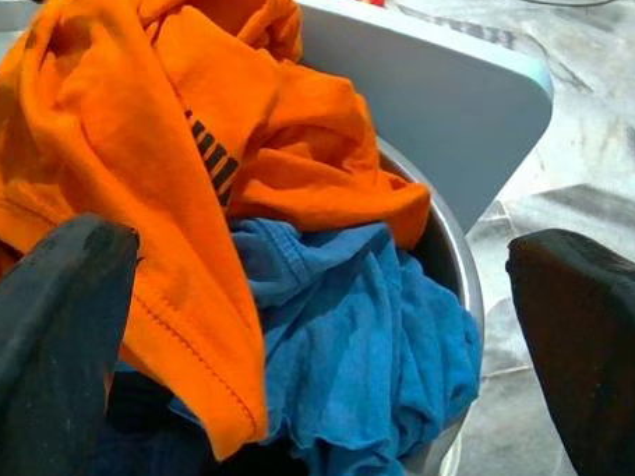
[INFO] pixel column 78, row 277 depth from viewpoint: 7.3 cm.
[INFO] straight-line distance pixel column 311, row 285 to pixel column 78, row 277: 19.6 cm.
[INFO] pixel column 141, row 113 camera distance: 22.1 cm.
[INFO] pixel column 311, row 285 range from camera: 26.6 cm.
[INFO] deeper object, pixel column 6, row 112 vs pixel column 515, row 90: Pixel column 515, row 90.
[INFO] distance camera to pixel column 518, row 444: 85.4 cm.
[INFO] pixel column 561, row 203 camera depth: 114.8 cm.
